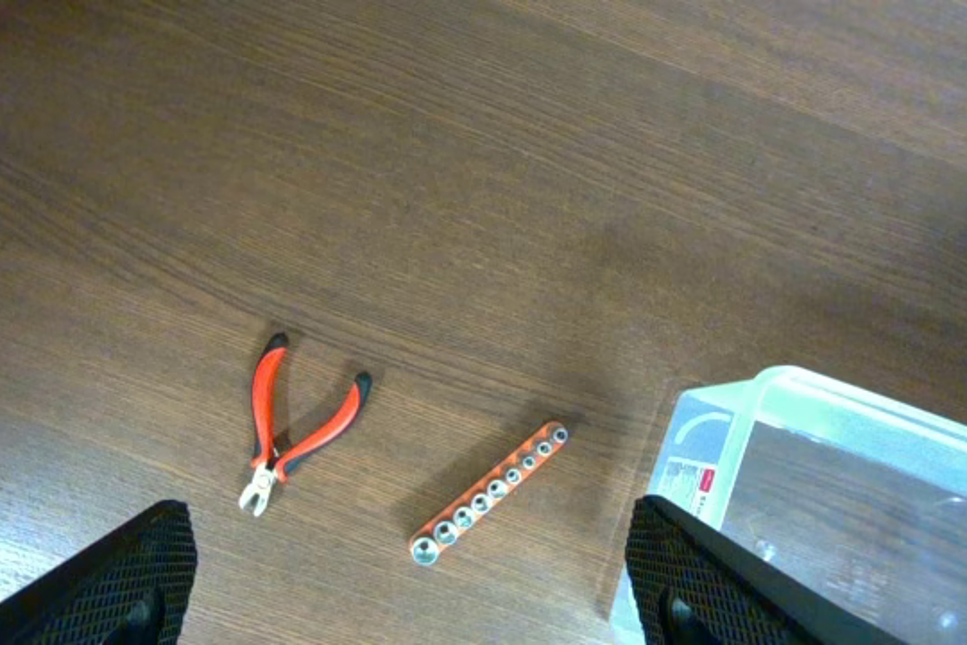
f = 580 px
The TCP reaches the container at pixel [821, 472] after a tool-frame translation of 26.6 cm to the right, 18.1 cm down and 22.6 cm forward.
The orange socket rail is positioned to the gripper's right.
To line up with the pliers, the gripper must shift left.
